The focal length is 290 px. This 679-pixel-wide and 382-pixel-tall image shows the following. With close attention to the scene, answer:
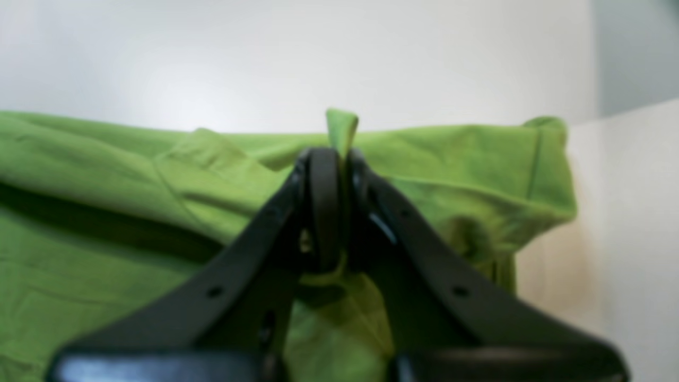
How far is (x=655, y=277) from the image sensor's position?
0.484 ft

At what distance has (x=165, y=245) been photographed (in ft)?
0.494

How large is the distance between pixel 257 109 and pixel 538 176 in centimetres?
16.2

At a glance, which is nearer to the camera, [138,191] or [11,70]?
[138,191]

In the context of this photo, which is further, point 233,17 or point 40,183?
point 233,17

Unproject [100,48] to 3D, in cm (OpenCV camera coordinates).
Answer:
(-16.8, -10.0, 20.1)

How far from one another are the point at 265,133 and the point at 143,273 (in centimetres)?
9.8

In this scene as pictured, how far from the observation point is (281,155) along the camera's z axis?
0.503 ft

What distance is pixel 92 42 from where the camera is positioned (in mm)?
203

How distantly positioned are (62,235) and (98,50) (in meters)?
0.133

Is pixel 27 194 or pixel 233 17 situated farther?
pixel 233 17

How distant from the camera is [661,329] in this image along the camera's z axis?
0.140m

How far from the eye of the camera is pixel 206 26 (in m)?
0.206

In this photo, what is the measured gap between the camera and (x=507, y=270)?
0.455 ft

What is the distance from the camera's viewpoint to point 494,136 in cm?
14.8

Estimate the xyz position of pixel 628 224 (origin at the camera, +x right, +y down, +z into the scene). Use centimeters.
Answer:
(15.7, 1.8, 15.6)

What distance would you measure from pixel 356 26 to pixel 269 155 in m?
0.118

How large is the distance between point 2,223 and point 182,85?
0.123m

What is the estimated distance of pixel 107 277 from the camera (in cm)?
14.8

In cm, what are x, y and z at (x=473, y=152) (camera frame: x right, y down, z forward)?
(6.8, -2.0, 14.9)

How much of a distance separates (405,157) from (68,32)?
25.6 cm
